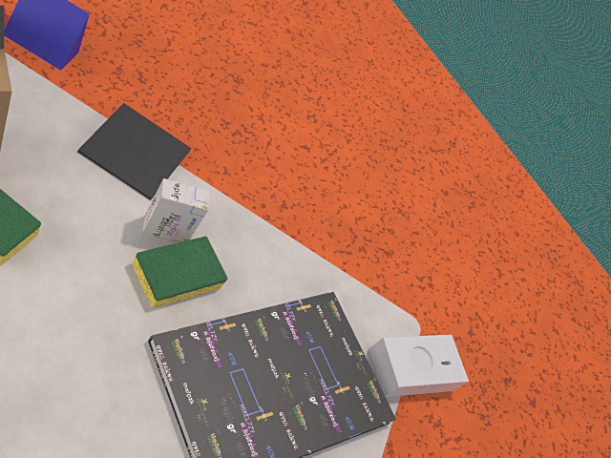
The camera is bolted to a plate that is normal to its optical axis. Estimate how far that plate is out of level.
~43 degrees.

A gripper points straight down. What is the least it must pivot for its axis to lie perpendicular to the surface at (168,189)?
~1 degree.

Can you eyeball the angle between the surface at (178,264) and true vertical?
~90 degrees.

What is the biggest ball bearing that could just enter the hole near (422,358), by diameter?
~30 mm.

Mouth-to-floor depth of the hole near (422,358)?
~3 mm.

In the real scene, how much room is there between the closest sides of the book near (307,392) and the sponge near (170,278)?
~34 mm.

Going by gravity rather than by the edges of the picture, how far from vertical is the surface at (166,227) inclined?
~0 degrees.

